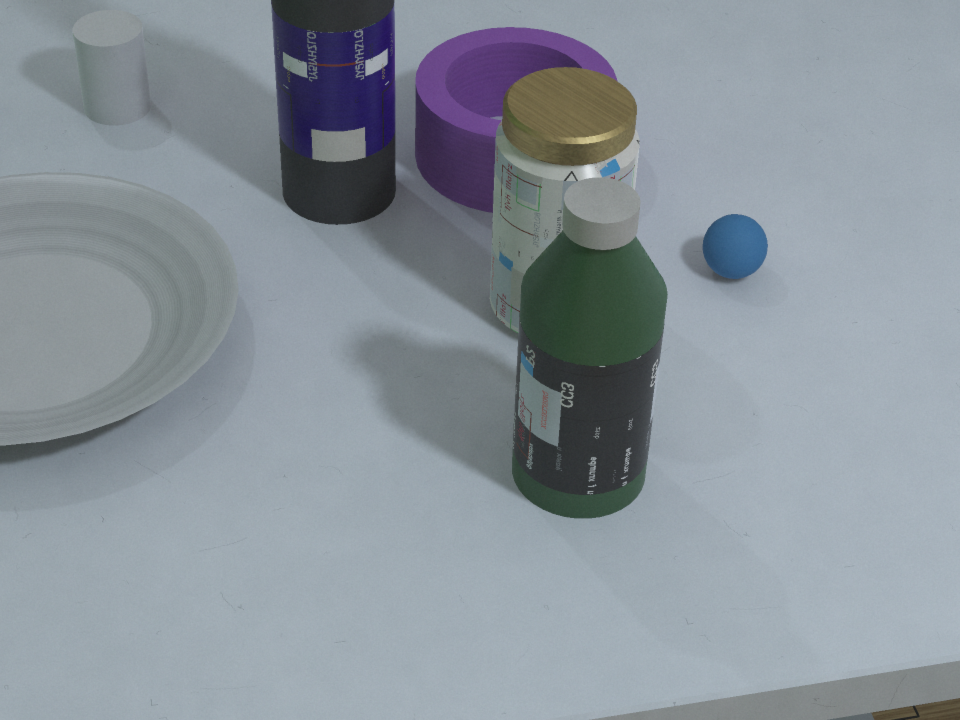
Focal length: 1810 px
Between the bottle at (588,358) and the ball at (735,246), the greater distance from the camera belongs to the ball.
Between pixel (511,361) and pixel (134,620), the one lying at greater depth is pixel (511,361).
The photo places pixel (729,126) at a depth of 101.2cm.
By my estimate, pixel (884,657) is 73.2cm from the camera.
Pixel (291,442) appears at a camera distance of 81.6cm.
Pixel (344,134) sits 89.9cm from the camera.
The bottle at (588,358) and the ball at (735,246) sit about 19.3cm from each other.
